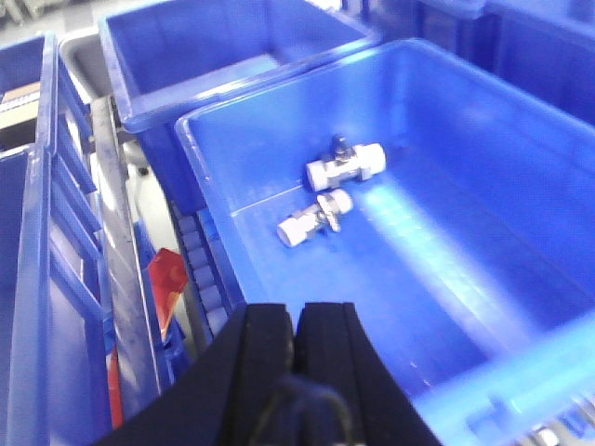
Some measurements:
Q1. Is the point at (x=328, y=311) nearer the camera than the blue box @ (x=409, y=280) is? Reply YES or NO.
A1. YES

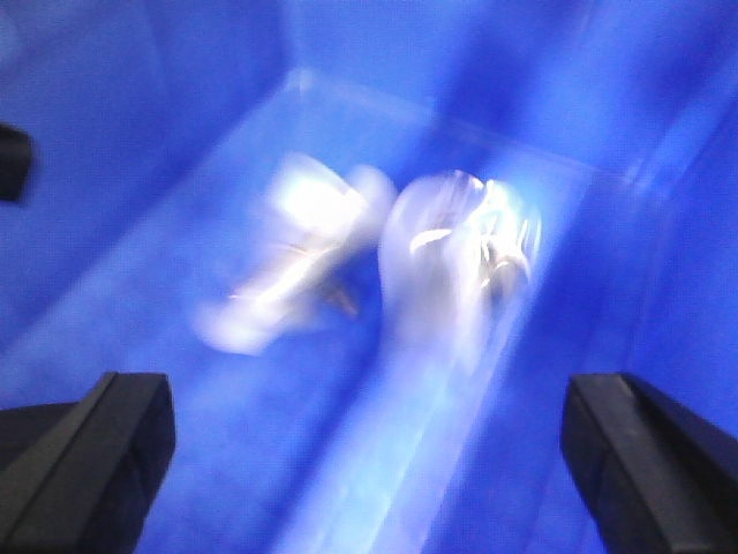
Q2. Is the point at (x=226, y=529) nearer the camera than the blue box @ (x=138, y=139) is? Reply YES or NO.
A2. YES

